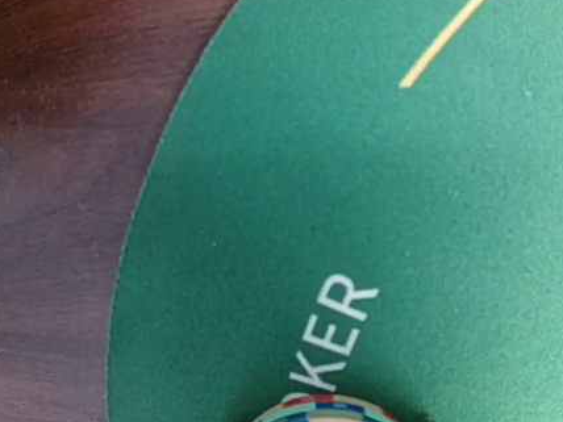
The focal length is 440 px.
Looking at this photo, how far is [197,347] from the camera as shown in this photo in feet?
0.305

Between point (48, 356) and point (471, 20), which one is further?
point (48, 356)

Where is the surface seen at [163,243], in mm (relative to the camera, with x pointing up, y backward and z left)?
(-7, -91, 25)

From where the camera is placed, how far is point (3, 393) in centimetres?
11.1

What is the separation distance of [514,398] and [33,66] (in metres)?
0.136

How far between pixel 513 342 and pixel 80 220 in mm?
99

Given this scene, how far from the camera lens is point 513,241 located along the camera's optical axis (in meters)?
0.078

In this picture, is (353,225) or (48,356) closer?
(353,225)

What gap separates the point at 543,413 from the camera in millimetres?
81

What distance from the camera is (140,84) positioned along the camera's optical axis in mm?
89

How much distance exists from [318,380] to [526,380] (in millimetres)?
46

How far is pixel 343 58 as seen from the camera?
79 millimetres

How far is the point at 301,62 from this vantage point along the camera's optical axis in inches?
3.18

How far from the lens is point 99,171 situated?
9.3 centimetres

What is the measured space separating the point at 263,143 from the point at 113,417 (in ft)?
0.260

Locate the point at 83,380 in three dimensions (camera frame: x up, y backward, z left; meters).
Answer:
(-0.044, -0.103, 0.053)
